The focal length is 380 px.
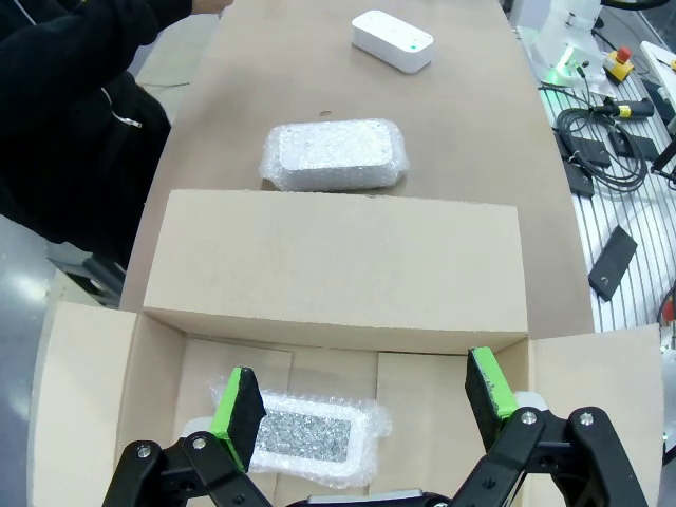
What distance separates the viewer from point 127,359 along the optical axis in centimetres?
29.7

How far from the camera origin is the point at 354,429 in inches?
12.65

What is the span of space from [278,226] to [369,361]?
170 mm

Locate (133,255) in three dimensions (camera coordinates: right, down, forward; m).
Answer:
(-0.267, -0.004, 0.453)

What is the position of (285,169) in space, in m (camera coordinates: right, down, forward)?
(-0.060, -0.103, 0.432)

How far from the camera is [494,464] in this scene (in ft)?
0.244

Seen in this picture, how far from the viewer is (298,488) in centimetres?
34.2

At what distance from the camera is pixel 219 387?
377 millimetres

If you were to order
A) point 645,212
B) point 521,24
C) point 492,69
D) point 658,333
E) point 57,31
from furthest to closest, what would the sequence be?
point 521,24 → point 645,212 → point 492,69 → point 57,31 → point 658,333

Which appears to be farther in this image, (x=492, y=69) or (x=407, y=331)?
(x=492, y=69)

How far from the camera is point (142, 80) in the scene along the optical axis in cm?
192.6

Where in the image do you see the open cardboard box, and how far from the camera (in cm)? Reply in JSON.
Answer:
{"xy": [338, 275], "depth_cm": 31.7}

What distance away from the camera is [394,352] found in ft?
1.276

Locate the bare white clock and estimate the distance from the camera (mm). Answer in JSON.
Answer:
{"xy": [391, 40], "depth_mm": 526}

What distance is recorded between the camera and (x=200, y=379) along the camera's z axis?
0.387 metres

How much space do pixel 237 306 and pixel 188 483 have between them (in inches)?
8.93

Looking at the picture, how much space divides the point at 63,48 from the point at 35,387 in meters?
1.698

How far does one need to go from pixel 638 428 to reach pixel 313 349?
32.8cm

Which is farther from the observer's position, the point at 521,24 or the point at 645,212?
the point at 521,24
